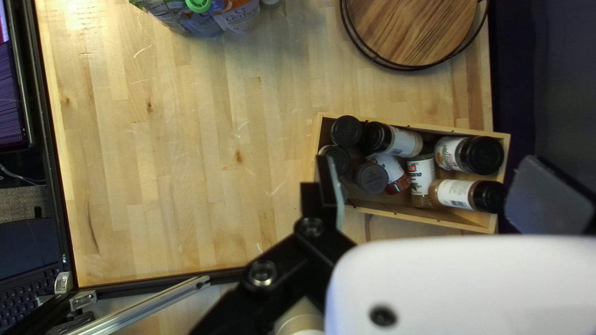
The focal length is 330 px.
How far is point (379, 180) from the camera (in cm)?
46.6
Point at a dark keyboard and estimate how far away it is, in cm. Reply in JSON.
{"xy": [32, 285], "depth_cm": 75.4}
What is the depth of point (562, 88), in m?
0.623
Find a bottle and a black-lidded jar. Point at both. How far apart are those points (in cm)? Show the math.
Bottle: pixel (468, 194), depth ≈ 46.0 cm
Black-lidded jar: pixel (390, 140), depth ≈ 46.7 cm
Gap across the image ≈ 13.5 cm
Depth gap = 46.7 − 46.0 = 0.7 cm
Straight-line distance = √(gap across the image² + depth gap²) = √(13.5² + 0.7²) = 13.5 cm
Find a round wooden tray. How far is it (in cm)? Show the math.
Location: (406, 33)
Edge pixels: (349, 34), (467, 34)
Size in pixels = 467 − 349 = 118 px
Physical size ≈ 20.1 cm
Depth = focal length × physical size / size in pixels = 330 × 20.1 / 118 = 56.2 cm
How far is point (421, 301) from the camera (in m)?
0.073
